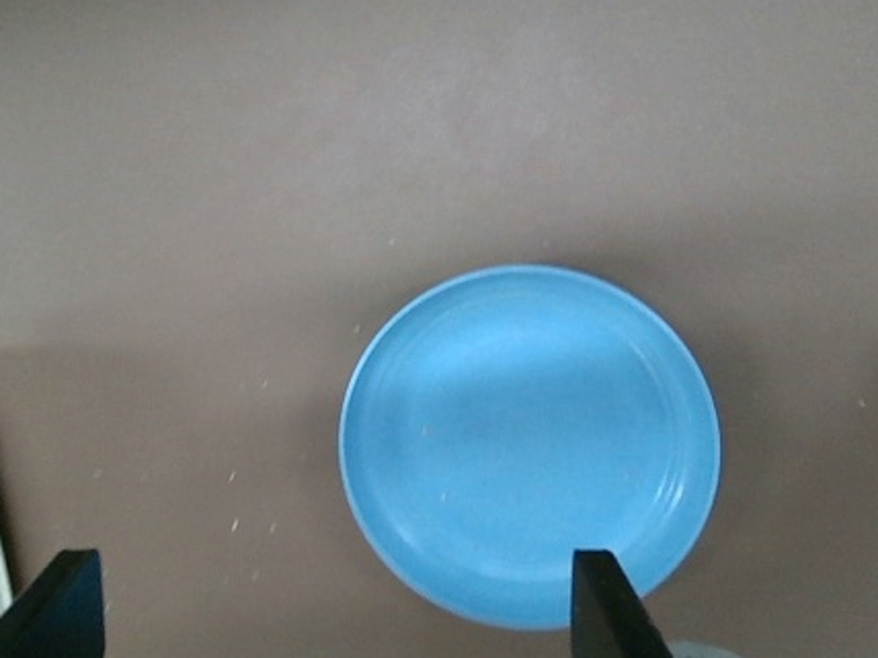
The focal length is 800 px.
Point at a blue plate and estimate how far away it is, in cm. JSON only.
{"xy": [532, 415], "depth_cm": 43.2}
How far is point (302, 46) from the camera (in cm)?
43.6
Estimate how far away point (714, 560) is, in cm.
43.7
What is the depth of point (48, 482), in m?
0.49
